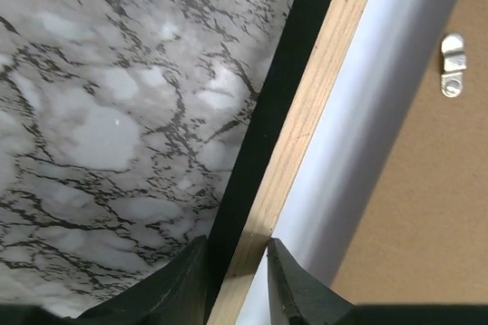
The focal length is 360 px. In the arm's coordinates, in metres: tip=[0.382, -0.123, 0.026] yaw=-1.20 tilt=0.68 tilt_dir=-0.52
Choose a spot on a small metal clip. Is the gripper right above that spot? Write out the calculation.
Small metal clip: pixel (453, 44)
Going straight down, the gripper lands at: (237, 245)
Error right in the image ≈ 0.114 m
Error up in the image ≈ 0.075 m
Image right, in the arm's axes = (cos(yaw), sin(yaw)) = (cos(-1.20), sin(-1.20)) = (0.362, -0.932)
Image up, in the arm's axes = (-sin(yaw), cos(yaw)) = (0.932, 0.362)
Move = error right * image right + error up * image up = 0.114 * (0.362, -0.932) + 0.075 * (0.932, 0.362) = (0.111, -0.079) m
New position = tip + move = (0.382, -0.123) + (0.111, -0.079) = (0.493, -0.202) m
Length of the move = sqrt(0.111^2 + (-0.079)^2) = 0.136 m
Lined up (within 0.02 m)? 0.136 >= 0.02, so no
